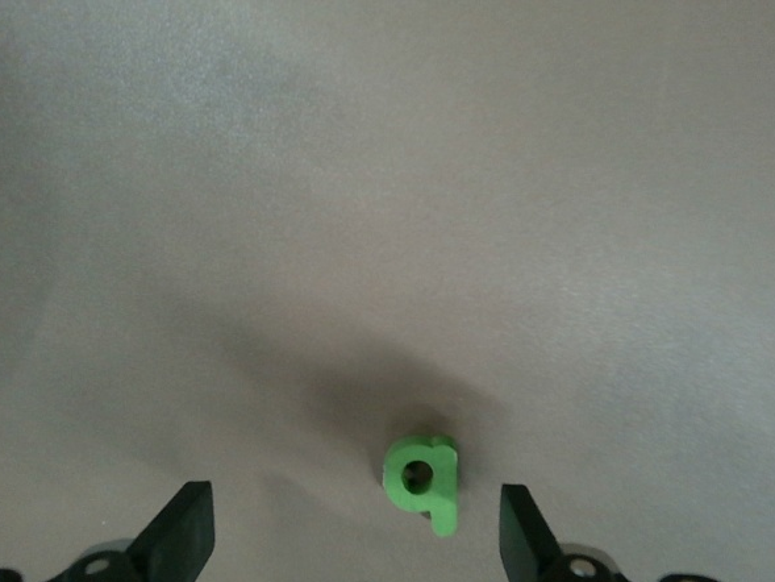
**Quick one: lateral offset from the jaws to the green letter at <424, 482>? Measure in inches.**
Right by 0.9 inches.

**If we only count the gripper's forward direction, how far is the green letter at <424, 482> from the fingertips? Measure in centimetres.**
0.6 centimetres.

